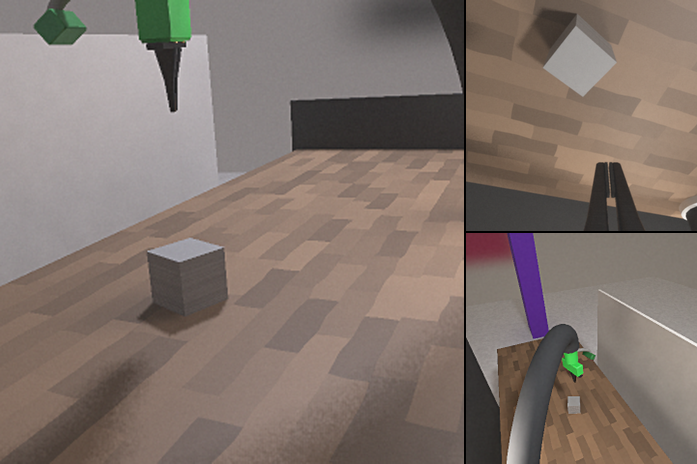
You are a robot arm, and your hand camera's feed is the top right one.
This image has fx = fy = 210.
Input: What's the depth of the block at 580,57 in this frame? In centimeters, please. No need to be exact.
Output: 22 cm
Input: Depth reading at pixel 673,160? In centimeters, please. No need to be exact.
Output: 41 cm
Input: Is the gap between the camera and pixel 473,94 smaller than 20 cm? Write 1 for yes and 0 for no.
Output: 0
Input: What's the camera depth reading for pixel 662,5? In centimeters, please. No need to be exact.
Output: 24 cm
